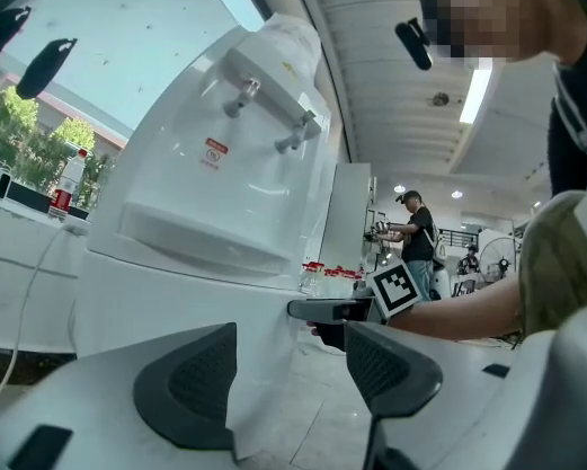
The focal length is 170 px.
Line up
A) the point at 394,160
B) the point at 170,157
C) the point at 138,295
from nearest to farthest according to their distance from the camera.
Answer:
the point at 138,295, the point at 170,157, the point at 394,160

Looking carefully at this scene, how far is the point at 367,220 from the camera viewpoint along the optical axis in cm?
197.8

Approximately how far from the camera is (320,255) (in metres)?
1.78

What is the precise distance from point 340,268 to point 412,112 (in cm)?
252.5

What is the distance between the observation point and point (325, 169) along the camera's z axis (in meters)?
2.08

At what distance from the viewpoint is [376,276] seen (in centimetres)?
21.9

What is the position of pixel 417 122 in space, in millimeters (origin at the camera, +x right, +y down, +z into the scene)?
(1851, -1717, 1979)

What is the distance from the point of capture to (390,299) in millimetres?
202

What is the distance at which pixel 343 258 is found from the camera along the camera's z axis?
5.538 feet

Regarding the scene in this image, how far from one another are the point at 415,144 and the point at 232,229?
11.207 feet

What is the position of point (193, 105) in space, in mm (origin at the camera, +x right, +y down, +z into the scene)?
(-135, -178, 181)

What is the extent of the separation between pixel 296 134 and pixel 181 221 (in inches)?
9.13

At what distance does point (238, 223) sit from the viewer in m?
0.24

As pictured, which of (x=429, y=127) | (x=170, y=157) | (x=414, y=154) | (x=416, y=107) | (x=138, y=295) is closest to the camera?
(x=138, y=295)

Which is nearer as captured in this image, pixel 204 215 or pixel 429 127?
pixel 204 215

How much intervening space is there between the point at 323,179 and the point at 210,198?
6.549 ft

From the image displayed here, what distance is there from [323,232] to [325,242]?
0.384 ft

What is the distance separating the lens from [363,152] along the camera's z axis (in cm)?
303.7

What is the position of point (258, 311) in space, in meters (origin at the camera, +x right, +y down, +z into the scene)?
(-0.049, 0.108, 0.223)

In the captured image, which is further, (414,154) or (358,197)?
(414,154)

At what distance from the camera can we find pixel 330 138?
2223mm

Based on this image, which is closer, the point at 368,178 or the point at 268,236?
the point at 268,236

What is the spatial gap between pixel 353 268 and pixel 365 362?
1.67 m
